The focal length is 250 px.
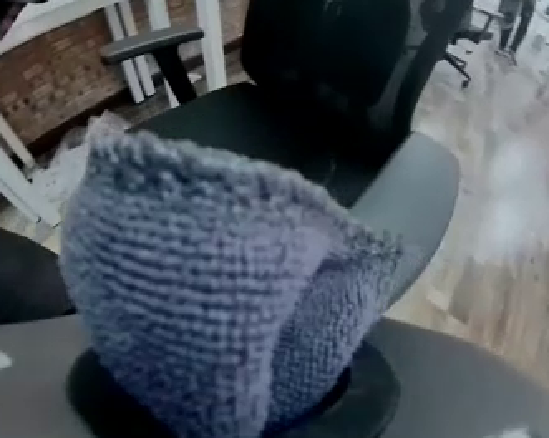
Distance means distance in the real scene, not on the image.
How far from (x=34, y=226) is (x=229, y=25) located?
6.075 ft

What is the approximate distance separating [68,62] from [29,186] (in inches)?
28.80

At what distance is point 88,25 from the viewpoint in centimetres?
82.0

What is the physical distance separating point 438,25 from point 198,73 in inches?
63.53

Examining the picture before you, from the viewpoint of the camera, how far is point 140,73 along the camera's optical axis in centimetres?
118.1

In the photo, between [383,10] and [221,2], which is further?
[221,2]

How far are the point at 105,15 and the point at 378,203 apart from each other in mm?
1520

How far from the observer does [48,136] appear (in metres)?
1.024

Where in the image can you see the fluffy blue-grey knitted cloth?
[203, 277]

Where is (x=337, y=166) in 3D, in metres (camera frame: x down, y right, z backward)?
(-0.101, 0.127, -0.492)

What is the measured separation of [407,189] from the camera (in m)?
0.230

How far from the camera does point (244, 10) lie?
60.60 inches

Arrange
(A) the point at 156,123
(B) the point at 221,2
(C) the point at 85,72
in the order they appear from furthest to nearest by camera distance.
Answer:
(B) the point at 221,2 > (C) the point at 85,72 > (A) the point at 156,123

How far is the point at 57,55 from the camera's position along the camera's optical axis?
79.7 centimetres

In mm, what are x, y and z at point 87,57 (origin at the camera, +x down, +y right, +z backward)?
(-829, -991, -927)

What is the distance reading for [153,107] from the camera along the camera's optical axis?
1296mm

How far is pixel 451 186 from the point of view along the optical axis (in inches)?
9.49

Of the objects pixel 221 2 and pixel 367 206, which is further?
pixel 221 2
